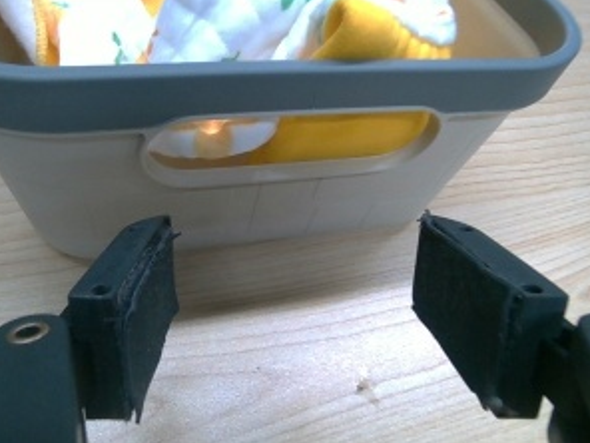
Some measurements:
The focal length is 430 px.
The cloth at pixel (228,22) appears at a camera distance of 4.2in.
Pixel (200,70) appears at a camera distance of 3.7in.
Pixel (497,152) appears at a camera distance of 9.7in.
